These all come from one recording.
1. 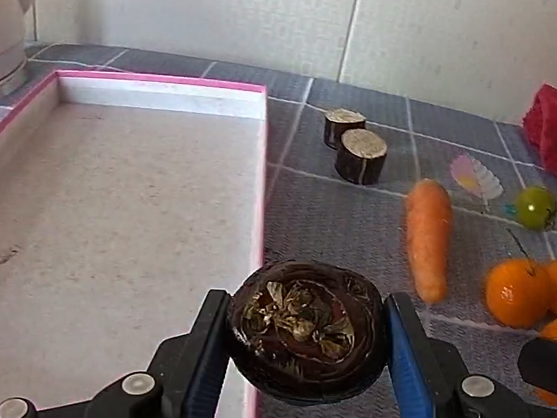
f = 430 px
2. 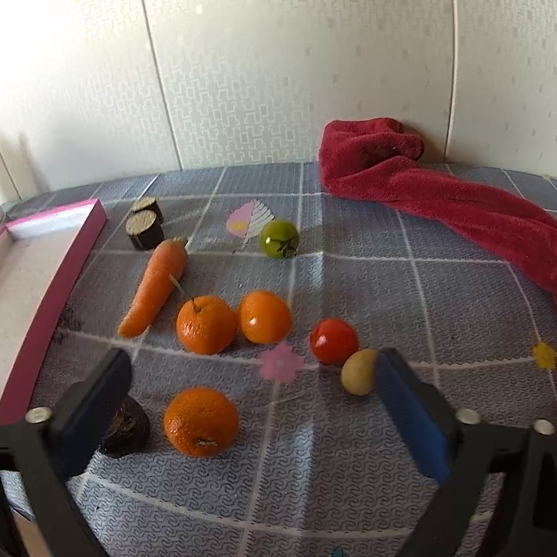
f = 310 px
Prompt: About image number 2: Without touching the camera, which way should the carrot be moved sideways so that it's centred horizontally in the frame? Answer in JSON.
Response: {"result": "right"}

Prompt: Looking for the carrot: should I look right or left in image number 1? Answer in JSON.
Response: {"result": "right"}

